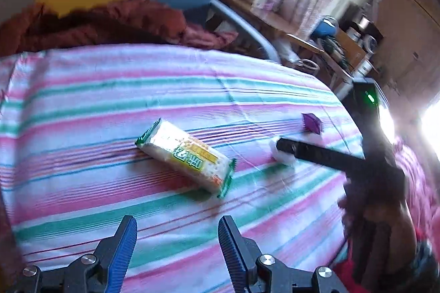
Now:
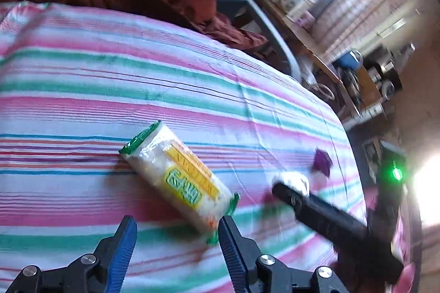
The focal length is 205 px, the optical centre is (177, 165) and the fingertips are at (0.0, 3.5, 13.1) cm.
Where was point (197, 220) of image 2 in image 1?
[205, 181]
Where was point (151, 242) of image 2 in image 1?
[172, 205]
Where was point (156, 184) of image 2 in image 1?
[166, 159]
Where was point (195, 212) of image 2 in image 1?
[201, 174]
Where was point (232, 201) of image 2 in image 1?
[231, 164]
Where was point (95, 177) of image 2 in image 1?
[122, 166]
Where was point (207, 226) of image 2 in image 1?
[213, 183]
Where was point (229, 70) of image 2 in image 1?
[207, 69]
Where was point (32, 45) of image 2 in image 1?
[46, 85]
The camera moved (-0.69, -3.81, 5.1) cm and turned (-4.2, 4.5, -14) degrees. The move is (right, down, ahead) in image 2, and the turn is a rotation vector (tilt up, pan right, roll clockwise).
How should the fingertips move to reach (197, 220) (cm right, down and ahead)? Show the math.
Same point in image 1: (205, 181)
Lens distortion: small
Corrected for the turn = (205, 181) rotated by (4.2, -4.5, 14) degrees = (186, 170)
Parallax in y = 170 - 220 = -50 px
Pixels from centre = 170 - 165 = 5 px
Depth = (focal length × move down - pixels from centre × move ahead) / parallax = (205 × (-3.81) - 5 × 5.1) / (-50) = (-781.05 - 25.5) / (-50) = -806.55 / (-50) = 16.1 cm
Right of the camera ≈ 1.7 cm
Down from the camera ≈ 4.5 cm
Offset = (right, down, depth) - fingertips = (1.7, 4.5, 16.1) - (0.0, 3.5, 13.1) = (1.7, 1.0, 3.0) cm
Between the fingers? no
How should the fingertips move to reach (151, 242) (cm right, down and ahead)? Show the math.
Same point in image 1: (172, 205)
Lens distortion: small
Corrected for the turn = (172, 205) rotated by (4.2, -4.5, 14) degrees = (148, 186)
Parallax in y = 186 - 242 = -56 px
Pixels from centre = 186 - 165 = 21 px
Depth = (focal length × move down - pixels from centre × move ahead) / parallax = (205 × (-3.81) - 21 × 5.1) / (-56) = (-781.05 - 107.1) / (-56) = -888.15 / (-56) = 15.9 cm
Right of the camera ≈ -2.1 cm
Down from the camera ≈ 6.3 cm
Offset = (right, down, depth) - fingertips = (-2.1, 6.3, 15.9) - (0.0, 3.5, 13.1) = (-2.1, 2.8, 2.8) cm
Between the fingers? no
